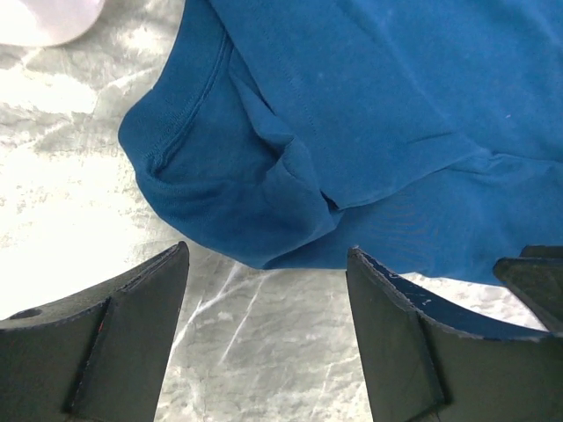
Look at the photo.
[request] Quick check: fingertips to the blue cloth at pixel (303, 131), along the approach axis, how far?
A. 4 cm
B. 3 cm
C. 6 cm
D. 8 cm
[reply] D
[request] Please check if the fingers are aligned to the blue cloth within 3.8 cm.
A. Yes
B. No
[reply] A
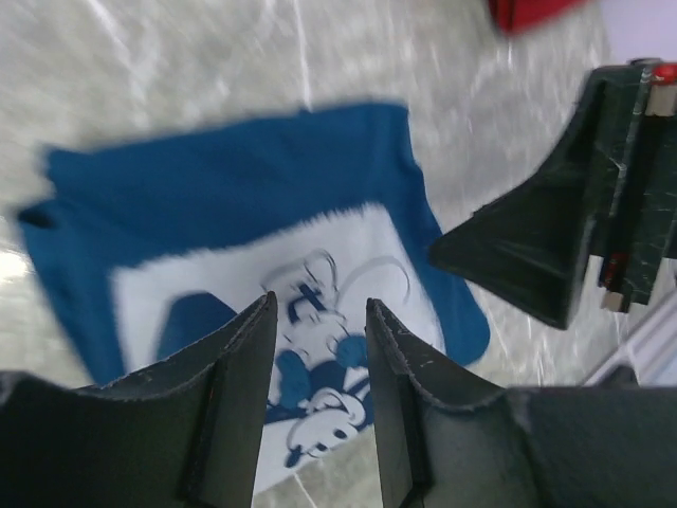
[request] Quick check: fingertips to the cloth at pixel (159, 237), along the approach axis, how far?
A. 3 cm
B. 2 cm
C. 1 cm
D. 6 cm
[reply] D
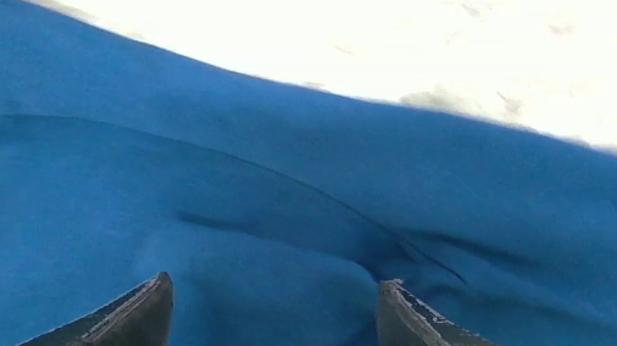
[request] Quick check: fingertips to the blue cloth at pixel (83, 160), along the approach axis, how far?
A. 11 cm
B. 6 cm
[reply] B
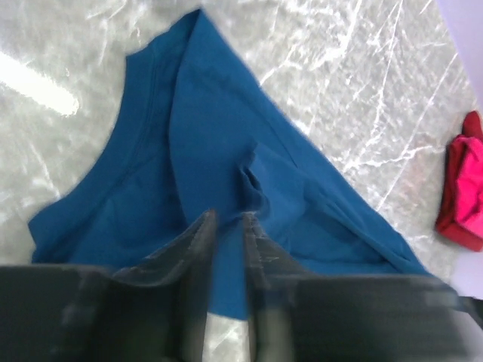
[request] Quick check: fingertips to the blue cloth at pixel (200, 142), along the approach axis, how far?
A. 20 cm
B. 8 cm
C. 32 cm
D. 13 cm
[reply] D
